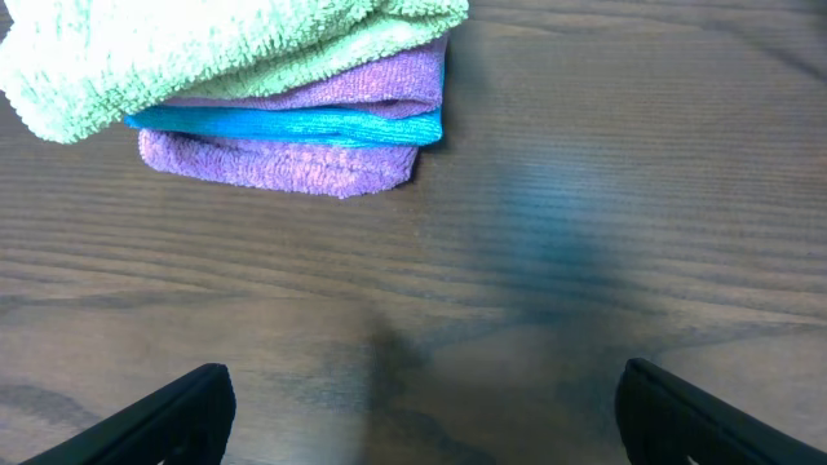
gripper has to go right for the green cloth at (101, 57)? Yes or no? no
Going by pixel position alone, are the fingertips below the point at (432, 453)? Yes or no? no
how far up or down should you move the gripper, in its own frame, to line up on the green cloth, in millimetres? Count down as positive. -64
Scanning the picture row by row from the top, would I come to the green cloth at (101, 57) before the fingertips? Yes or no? yes
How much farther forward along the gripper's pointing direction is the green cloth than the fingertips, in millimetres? 78
